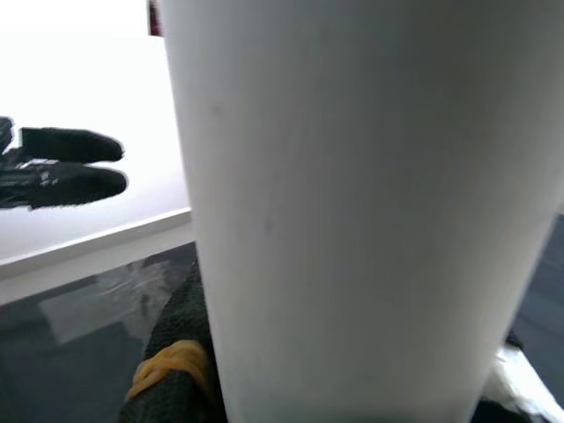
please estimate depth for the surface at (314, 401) 6.0 centimeters
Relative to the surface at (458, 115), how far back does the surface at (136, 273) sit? 33.0 centimeters
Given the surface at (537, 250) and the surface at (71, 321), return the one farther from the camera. The surface at (71, 321)
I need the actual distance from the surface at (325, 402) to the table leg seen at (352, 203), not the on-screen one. 3.7 centimeters
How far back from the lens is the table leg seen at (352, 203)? 4.7 centimeters
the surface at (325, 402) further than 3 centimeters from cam Yes
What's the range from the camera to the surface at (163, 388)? 6.1 centimeters
